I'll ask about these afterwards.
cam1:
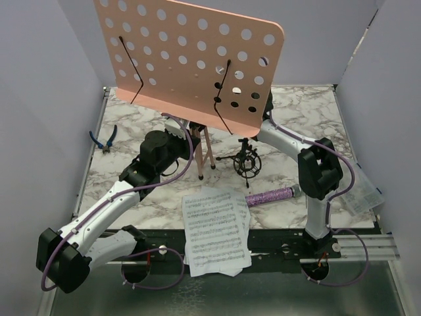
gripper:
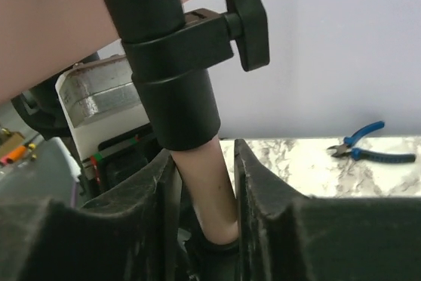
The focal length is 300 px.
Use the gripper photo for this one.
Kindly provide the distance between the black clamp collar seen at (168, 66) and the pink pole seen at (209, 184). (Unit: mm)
45 mm.
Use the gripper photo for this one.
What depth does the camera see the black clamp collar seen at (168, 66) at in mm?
89 mm.
